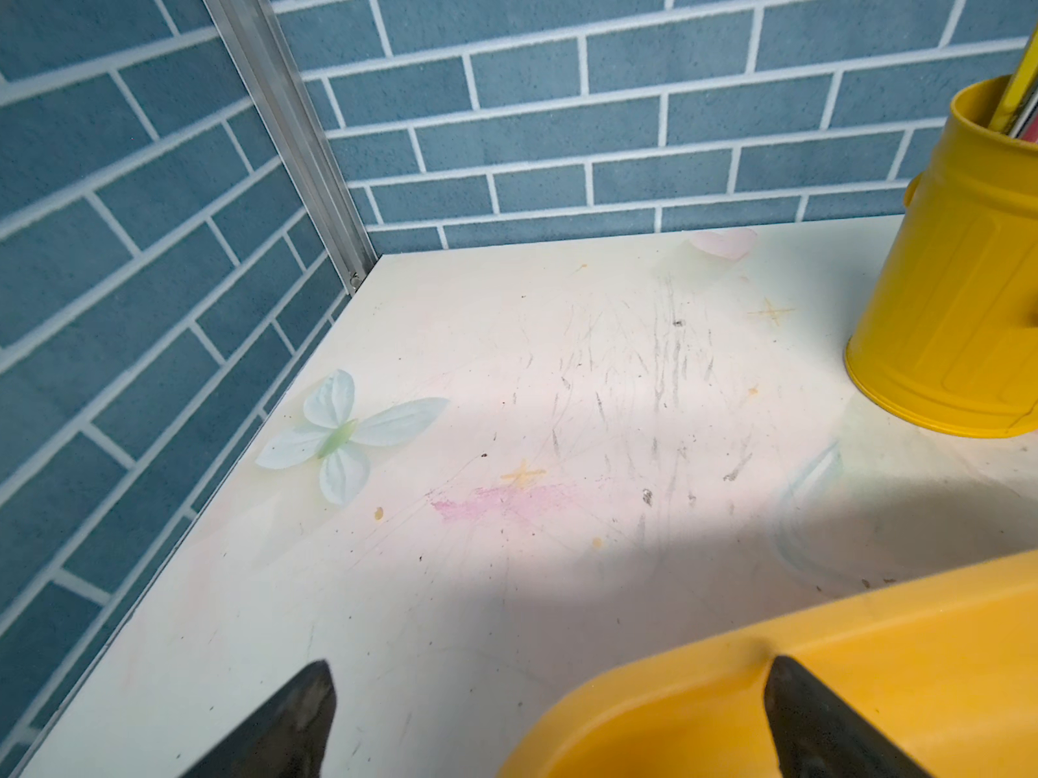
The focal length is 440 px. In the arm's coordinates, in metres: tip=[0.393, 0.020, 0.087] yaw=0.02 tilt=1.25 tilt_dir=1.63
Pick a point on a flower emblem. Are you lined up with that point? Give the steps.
Flower emblem: pixel (331, 439)
Where the gripper would land, going straight down: (575, 742)
Error right in the picture ≈ -0.144 m
Error up in the picture ≈ 0.149 m
Picture right, in the arm's axes = (cos(yaw), sin(yaw)) = (cos(0.02), sin(0.02)) = (1.000, 0.020)
Picture up, in the arm's axes = (-sin(yaw), cos(yaw)) = (-0.020, 1.000)
Move = error right × picture right + error up × picture up = -0.144 × (1.000, 0.020) + 0.149 × (-0.020, 1.000) = (-0.147, 0.146) m
Target = tip + move = (0.393, 0.020) + (-0.147, 0.146) = (0.246, 0.166) m
Length of the move = √((-0.147)² + 0.146²) = 0.207 m
Lined up (within 0.02 m)? 0.207 ≥ 0.02, so no
